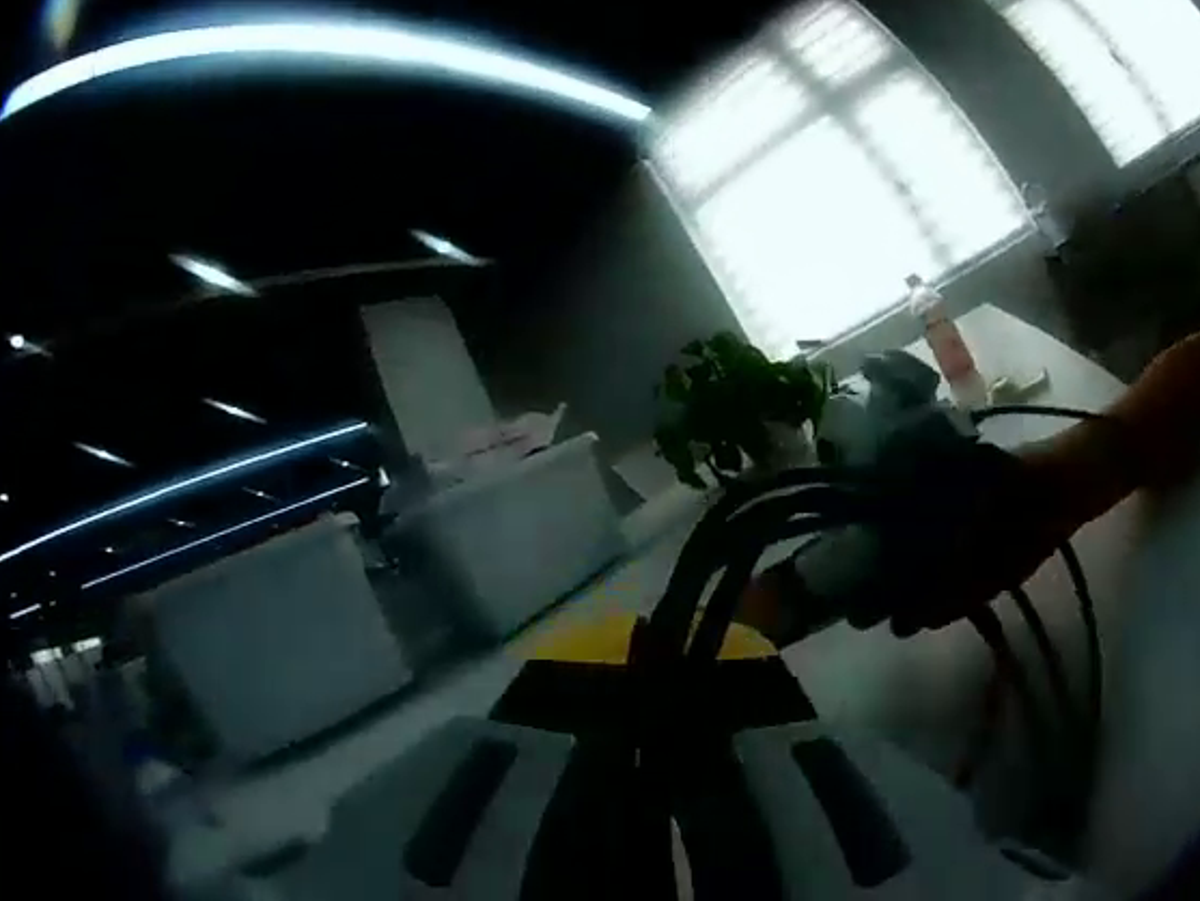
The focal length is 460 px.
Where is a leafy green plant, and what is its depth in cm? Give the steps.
Location: (722, 393)
Edge pixels: (715, 474), (759, 351)
Apparent span = sqrt((759 - 715)**2 + (474 - 351)**2) = 131 px
Actual span ~ 27.8 cm
Distance from the camera = focal length * actual span / apparent span = 460 * 27.8 / 131 = 97.6 cm
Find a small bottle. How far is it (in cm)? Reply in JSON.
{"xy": [925, 302], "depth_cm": 71.0}
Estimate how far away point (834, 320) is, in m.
2.365
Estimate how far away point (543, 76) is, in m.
1.763
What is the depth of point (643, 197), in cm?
280.9
